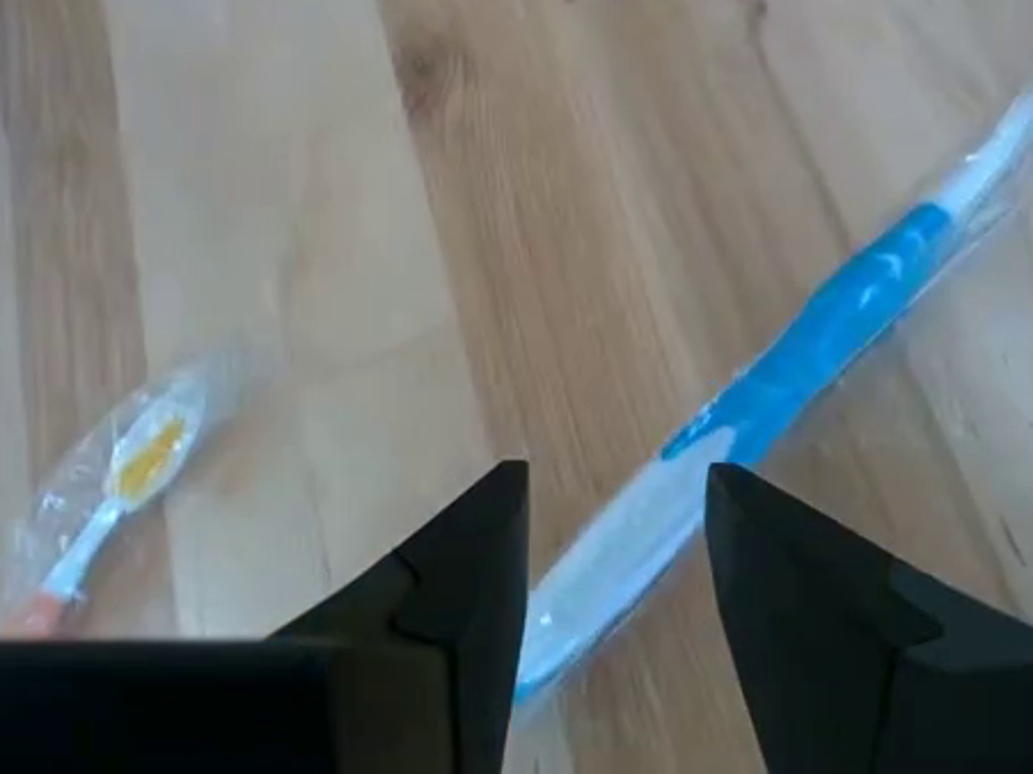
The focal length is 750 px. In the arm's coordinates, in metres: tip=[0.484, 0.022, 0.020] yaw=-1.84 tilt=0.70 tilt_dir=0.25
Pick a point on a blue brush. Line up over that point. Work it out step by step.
Blue brush: at (601, 578)
Spot straight below the gripper: (661, 499)
Gap right in the image ≈ -0.012 m
Gap up in the image ≈ -0.014 m
Image right, in the arm's axes = (cos(yaw), sin(yaw)) = (cos(-1.84), sin(-1.84)) = (-0.266, -0.964)
Image up, in the arm's axes = (-sin(yaw), cos(yaw)) = (0.964, -0.266)
Move = gap right × image right + gap up × image up = -0.012 × (-0.266, -0.964) + (-0.014) × (0.964, -0.266) = (-0.010, 0.015) m
New position = tip + move = (0.484, 0.022) + (-0.010, 0.015) = (0.474, 0.037) m
Length of the move = √((-0.010)² + 0.015²) = 0.018 m
Lined up before moving (within 0.02 m)? 0.018 < 0.02, so yes
